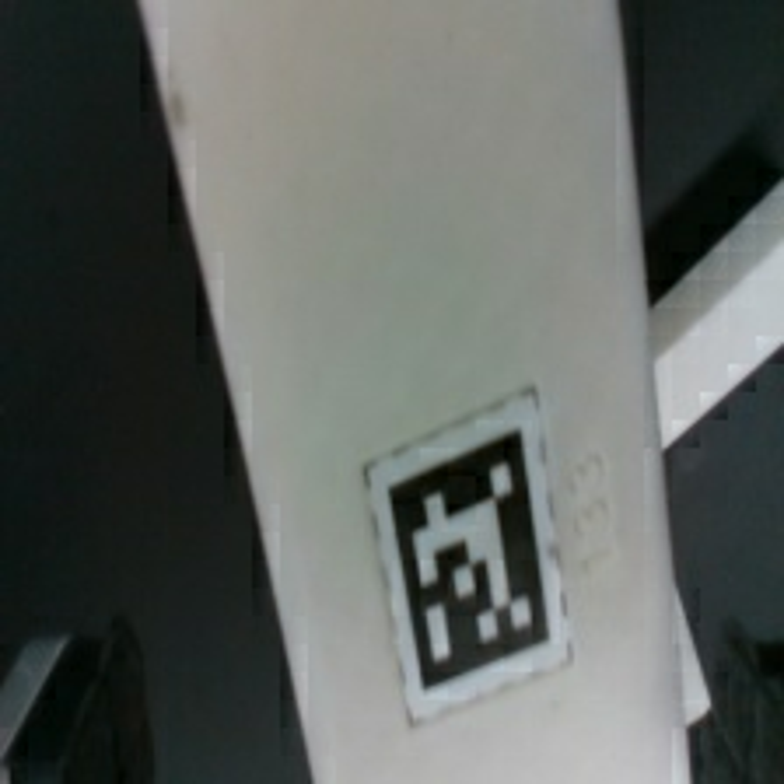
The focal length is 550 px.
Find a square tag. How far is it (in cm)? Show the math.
Position in the image: (463, 519)
Edges: (387, 571), (556, 542)
Size in pixels = √((556 - 387)² + (571 - 542)²) = 171 px
Physical size ≈ 2.5 cm
Distance from the camera = focal length · physical size / size in pixels = 550 · 2.5 / 171 = 8.0 cm
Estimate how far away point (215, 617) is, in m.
0.287
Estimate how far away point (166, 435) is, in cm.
27.1
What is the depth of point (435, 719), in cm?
8.8
